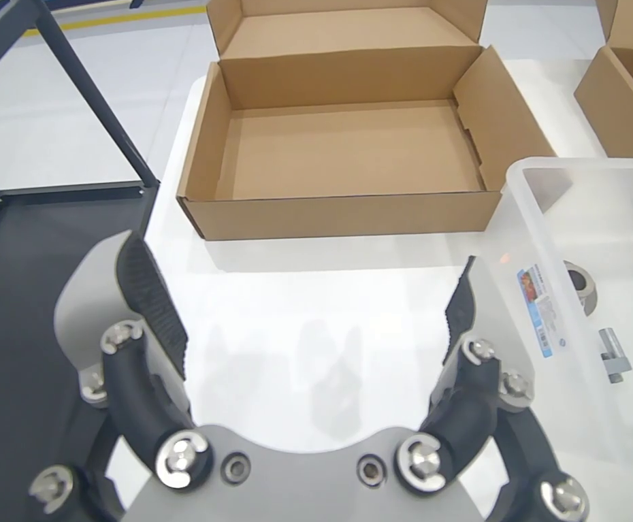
the surface at [546, 513] depth estimate: 6.8 centimeters
which nearer the surface at [582, 387] vs the surface at [188, 369]: The surface at [582, 387]
estimated depth of the surface at [527, 216]: 22.1 centimeters
